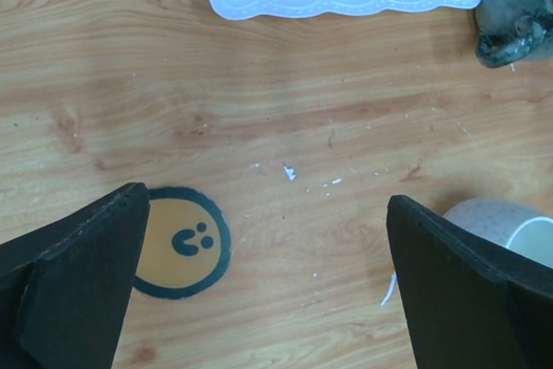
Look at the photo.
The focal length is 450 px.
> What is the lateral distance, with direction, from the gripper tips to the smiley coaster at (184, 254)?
left by 6.3 centimeters
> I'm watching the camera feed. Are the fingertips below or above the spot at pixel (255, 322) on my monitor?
above
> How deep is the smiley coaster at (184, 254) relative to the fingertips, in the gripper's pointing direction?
7.1 centimeters
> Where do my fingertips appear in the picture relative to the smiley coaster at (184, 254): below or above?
above
